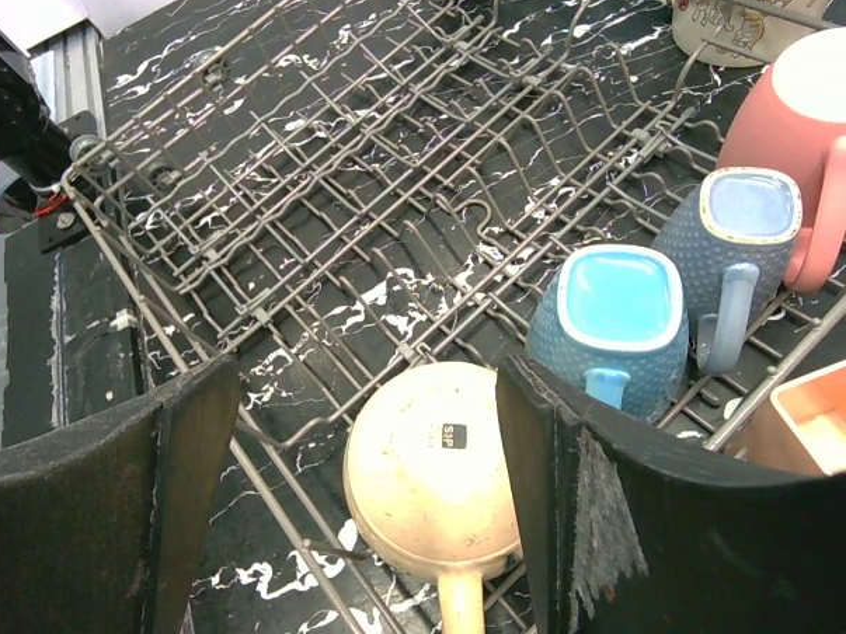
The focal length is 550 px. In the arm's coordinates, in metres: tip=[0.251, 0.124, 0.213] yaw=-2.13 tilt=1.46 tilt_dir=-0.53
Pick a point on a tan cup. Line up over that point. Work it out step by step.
Tan cup: pixel (427, 480)
Going straight down, the gripper lands at: (435, 462)
Offset right in the image: about -0.004 m
Offset up in the image: about -0.006 m
Image right, in the arm's axes = (cos(yaw), sin(yaw)) = (cos(-2.13), sin(-2.13)) = (-0.531, -0.848)
Image up, in the arm's axes = (-sin(yaw), cos(yaw)) = (0.848, -0.531)
Move = offset right * image right + offset up * image up = -0.004 * (-0.531, -0.848) + (-0.006) * (0.848, -0.531) = (-0.003, 0.007) m
Goal = tip + move = (0.251, 0.124) + (-0.003, 0.007) = (0.248, 0.131) m
Distance to move = sqrt((-0.003)^2 + 0.007^2) = 0.008 m
Lined up before the move (within 0.02 m)? 0.008 < 0.02, so yes
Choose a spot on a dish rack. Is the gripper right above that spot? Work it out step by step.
Dish rack: pixel (351, 199)
Going straight down, the gripper lands at: (435, 462)
Offset right in the image: about -0.077 m
Offset up in the image: about 0.251 m
Image right, in the arm's axes = (cos(yaw), sin(yaw)) = (cos(-2.13), sin(-2.13)) = (-0.531, -0.848)
Image up, in the arm's axes = (-sin(yaw), cos(yaw)) = (0.848, -0.531)
Move = offset right * image right + offset up * image up = -0.077 * (-0.531, -0.848) + 0.251 * (0.848, -0.531) = (0.254, -0.068) m
Goal = tip + move = (0.251, 0.124) + (0.254, -0.068) = (0.505, 0.056) m
Distance to move = sqrt(0.254^2 + (-0.068)^2) = 0.263 m
Lined up (within 0.02 m)? 0.263 >= 0.02, so no
